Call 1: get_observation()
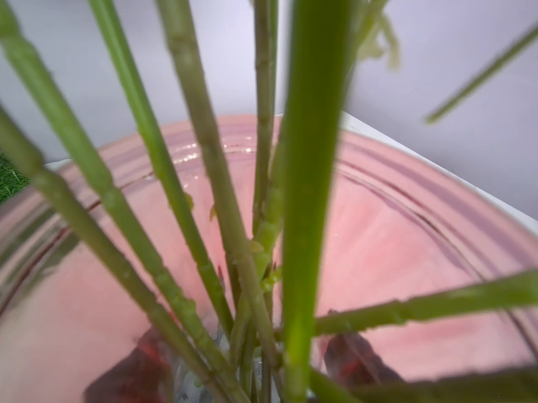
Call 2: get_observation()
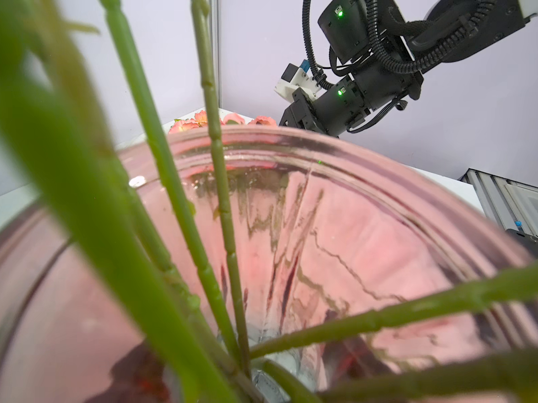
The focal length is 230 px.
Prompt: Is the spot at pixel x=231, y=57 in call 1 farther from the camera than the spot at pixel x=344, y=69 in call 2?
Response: yes

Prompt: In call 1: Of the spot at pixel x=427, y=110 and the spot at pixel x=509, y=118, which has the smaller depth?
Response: spot at pixel x=509, y=118

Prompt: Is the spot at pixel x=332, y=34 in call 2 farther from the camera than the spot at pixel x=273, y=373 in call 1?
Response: yes

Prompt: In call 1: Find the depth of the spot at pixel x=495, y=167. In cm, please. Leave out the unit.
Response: 50

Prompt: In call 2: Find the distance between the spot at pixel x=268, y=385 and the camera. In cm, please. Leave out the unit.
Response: 8

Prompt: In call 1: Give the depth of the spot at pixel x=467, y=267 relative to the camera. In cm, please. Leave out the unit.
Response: 9

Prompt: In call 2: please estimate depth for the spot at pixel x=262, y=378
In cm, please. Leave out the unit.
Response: 8

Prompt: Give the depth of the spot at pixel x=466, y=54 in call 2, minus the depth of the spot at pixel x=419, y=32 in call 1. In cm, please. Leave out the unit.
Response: -31

